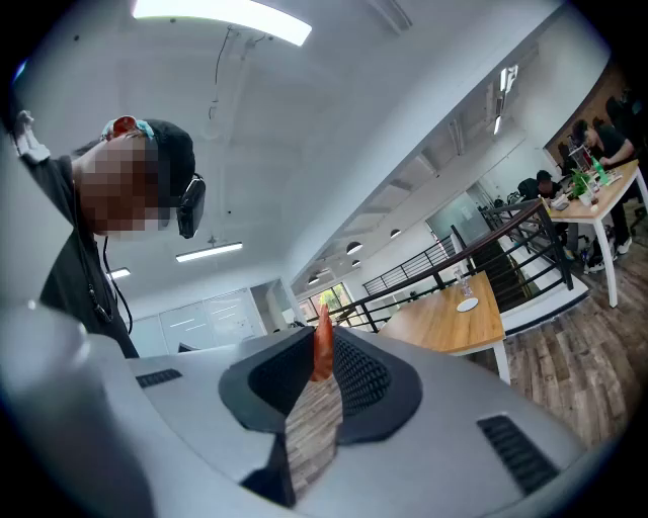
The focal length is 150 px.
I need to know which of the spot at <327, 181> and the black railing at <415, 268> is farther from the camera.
black railing at <415, 268>

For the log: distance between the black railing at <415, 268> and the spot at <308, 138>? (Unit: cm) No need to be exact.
716

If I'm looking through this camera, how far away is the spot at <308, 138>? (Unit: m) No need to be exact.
2.33

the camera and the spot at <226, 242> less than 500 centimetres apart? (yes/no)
Yes.

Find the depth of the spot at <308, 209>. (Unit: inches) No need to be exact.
115

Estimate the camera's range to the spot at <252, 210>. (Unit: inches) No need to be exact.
125

